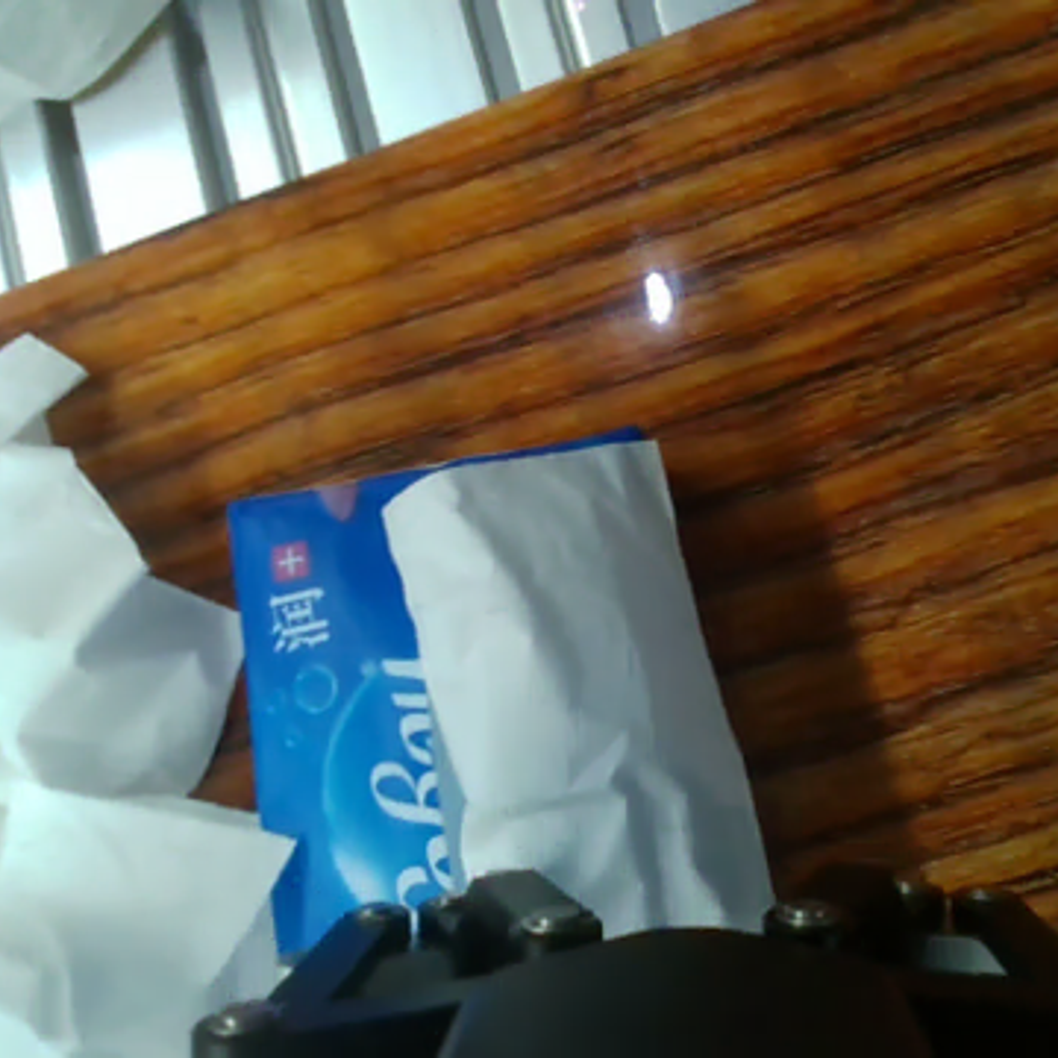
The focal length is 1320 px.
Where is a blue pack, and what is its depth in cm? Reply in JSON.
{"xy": [333, 659], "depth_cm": 28.1}
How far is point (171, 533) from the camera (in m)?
0.341
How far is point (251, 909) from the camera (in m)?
0.275
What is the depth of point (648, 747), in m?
0.261
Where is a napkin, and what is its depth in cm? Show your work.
Location: (589, 759)
Endpoints: (437, 732), (713, 673)
Span in the image = √((713 - 437)² + (732 - 673)²) = 282 px
True span ≈ 5.8 cm
Depth = focal length · true span / span in the image = 1320 · 5.8 / 282 = 27.1 cm
